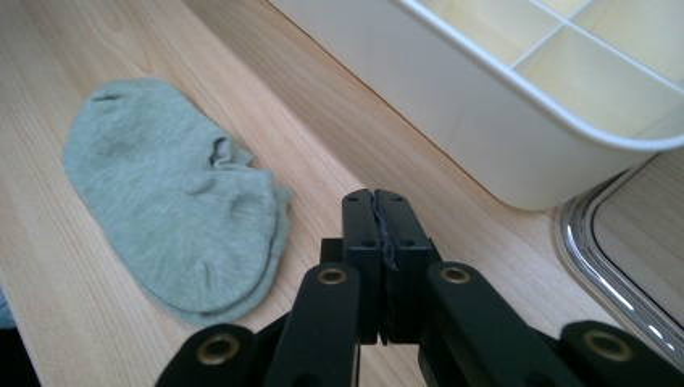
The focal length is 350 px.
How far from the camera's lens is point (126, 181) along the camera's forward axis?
18.8 cm

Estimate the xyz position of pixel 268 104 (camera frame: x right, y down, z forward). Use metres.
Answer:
(-0.043, -0.053, 0.207)

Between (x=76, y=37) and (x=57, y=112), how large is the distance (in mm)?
61

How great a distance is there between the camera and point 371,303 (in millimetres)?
66

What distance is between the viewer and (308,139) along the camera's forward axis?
0.196 meters

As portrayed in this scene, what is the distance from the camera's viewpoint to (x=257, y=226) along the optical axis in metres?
0.172

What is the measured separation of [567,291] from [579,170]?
0.225 ft

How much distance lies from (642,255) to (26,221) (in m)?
0.313

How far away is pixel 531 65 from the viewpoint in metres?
0.171

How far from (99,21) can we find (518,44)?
0.893 ft

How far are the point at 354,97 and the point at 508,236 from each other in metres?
0.112

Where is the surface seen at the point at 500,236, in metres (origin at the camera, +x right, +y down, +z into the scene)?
(0.076, 0.021, 0.168)

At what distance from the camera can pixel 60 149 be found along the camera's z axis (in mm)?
207

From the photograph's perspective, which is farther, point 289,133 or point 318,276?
point 289,133

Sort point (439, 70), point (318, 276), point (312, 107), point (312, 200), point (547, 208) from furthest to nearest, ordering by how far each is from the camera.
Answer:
point (312, 107), point (312, 200), point (547, 208), point (439, 70), point (318, 276)

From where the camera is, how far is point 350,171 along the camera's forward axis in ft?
0.612

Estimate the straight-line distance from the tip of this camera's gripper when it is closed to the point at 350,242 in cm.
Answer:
4.7

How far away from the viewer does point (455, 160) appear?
17.7 cm

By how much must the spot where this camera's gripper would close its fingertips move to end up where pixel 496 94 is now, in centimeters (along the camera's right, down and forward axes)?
(4.4, -4.0, 0.6)

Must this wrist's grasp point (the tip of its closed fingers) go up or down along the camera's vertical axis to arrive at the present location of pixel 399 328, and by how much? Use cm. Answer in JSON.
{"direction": "down", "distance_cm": 1.9}

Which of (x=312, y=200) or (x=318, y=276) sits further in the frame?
(x=312, y=200)

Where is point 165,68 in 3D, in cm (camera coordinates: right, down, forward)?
(-11.3, -8.0, 22.3)

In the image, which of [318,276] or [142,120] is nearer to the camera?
[318,276]

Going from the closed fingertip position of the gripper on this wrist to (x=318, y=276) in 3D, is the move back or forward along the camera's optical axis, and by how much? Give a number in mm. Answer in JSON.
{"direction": "back", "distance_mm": 53}

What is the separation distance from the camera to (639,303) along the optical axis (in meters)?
0.152

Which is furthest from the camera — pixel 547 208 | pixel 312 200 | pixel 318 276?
pixel 312 200
